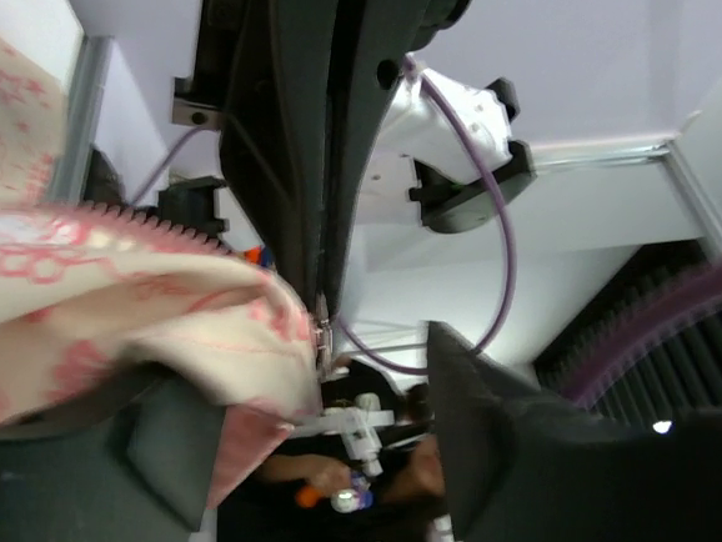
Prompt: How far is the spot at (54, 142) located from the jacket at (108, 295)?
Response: About 33.1 centimetres apart.

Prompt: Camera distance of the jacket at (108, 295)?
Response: 10.5 centimetres.

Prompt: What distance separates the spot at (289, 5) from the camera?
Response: Roughly 13.3 centimetres from the viewpoint.

